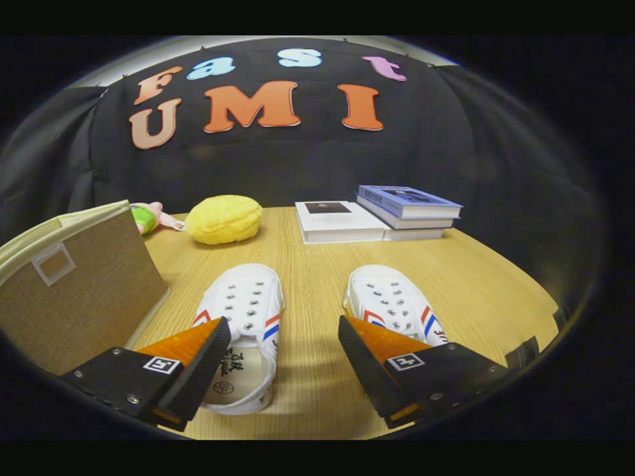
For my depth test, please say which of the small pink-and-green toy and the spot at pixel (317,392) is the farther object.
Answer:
That would be the small pink-and-green toy.
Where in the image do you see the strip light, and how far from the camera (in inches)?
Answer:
I can't find the strip light in this picture.
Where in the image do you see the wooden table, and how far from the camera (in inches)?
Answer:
(311,278), 12.0 inches
